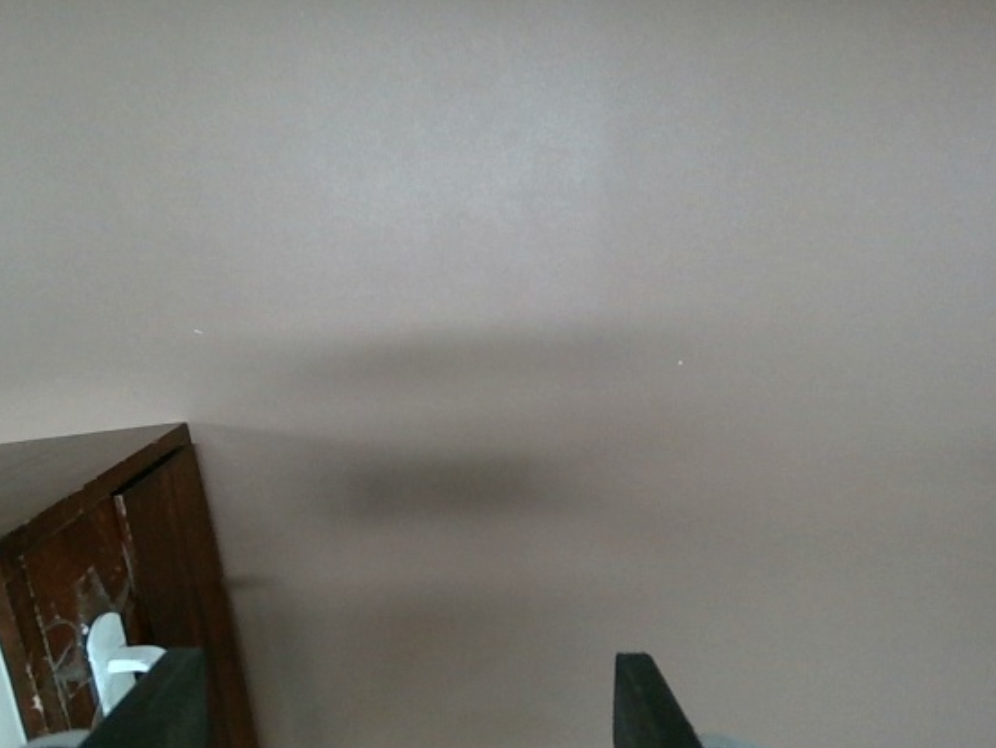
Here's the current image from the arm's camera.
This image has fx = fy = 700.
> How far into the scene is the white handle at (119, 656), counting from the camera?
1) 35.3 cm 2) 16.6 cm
1)
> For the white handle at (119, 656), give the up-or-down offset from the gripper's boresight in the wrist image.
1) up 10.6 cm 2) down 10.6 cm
2)
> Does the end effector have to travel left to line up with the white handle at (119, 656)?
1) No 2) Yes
2)
